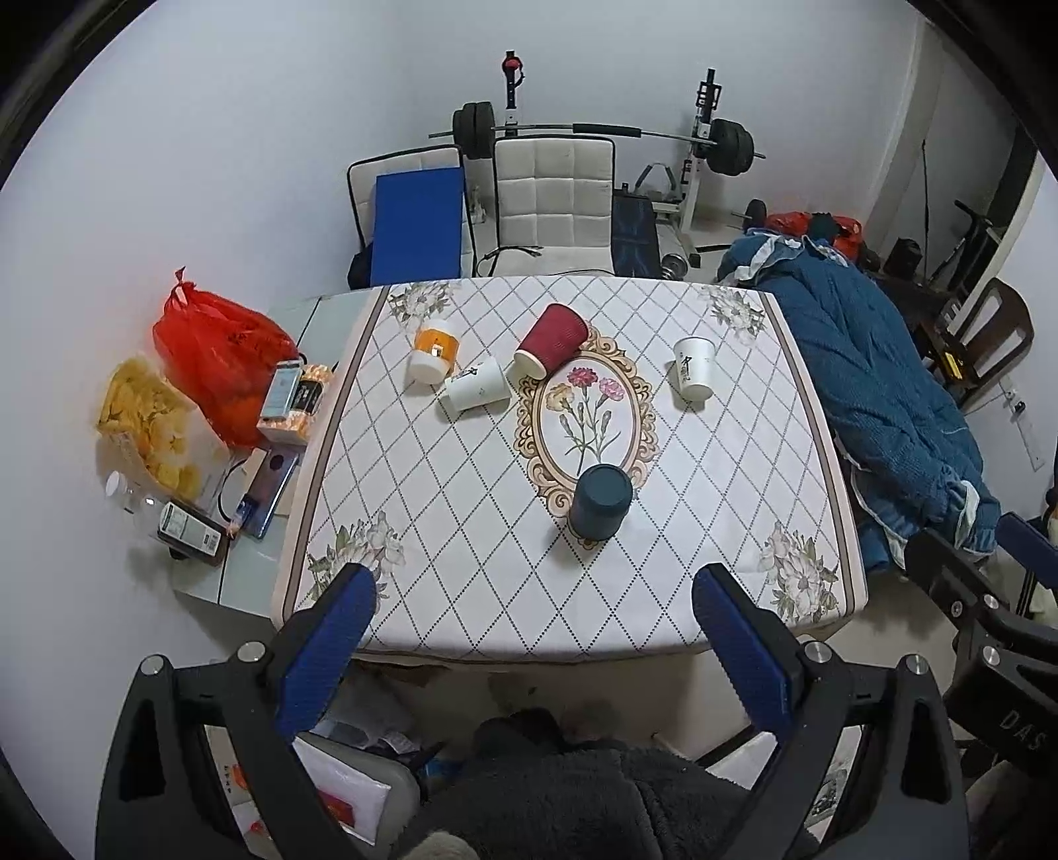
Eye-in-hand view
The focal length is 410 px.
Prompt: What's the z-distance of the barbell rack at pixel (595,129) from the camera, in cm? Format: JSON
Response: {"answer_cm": 150.7}

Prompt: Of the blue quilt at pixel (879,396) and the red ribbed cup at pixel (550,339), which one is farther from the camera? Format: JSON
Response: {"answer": "blue quilt"}

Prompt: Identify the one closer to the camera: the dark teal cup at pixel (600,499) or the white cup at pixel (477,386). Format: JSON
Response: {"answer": "dark teal cup"}

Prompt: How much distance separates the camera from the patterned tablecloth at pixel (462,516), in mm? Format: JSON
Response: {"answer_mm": 541}

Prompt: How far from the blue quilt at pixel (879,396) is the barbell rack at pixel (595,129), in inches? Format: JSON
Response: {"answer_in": 67.1}

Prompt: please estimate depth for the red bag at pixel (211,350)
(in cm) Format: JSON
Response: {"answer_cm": 50.3}

